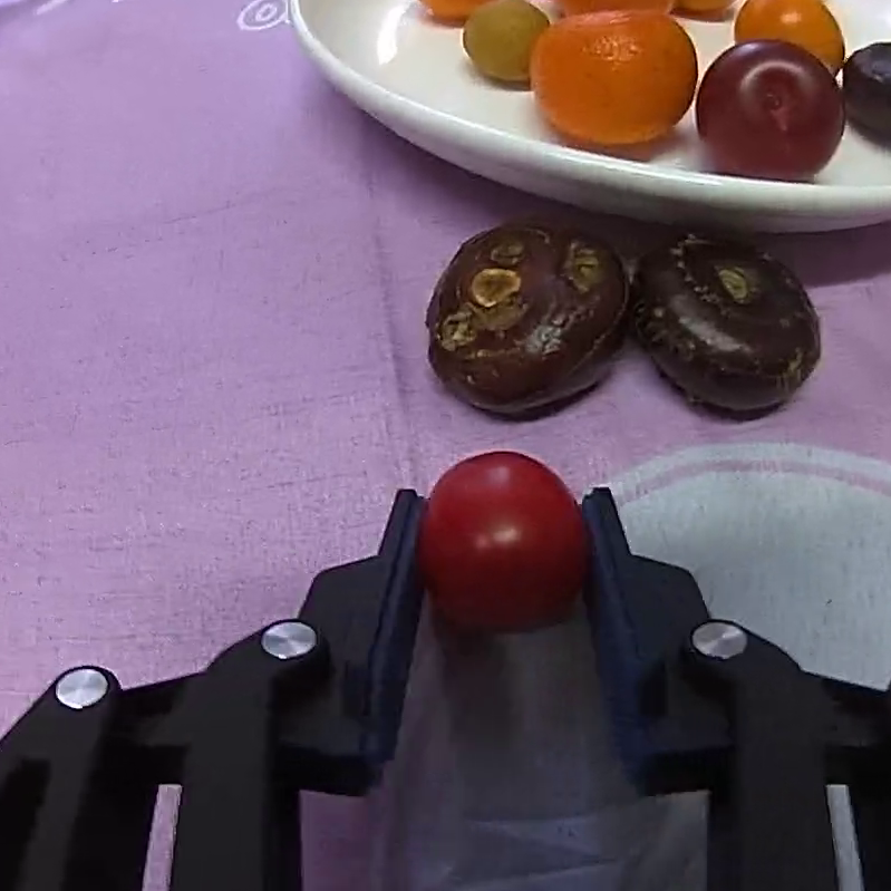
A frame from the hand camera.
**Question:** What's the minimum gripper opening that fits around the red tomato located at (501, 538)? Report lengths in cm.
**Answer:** About 2.7 cm.

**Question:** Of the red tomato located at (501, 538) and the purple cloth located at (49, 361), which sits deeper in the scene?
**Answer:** The purple cloth is deeper.

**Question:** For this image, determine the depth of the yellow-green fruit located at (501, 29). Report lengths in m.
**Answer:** Close to 0.189 m.

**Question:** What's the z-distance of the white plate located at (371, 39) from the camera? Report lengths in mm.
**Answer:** I'd say 211 mm.

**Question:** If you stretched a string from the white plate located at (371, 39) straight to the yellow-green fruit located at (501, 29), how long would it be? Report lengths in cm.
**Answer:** Approximately 5.0 cm.

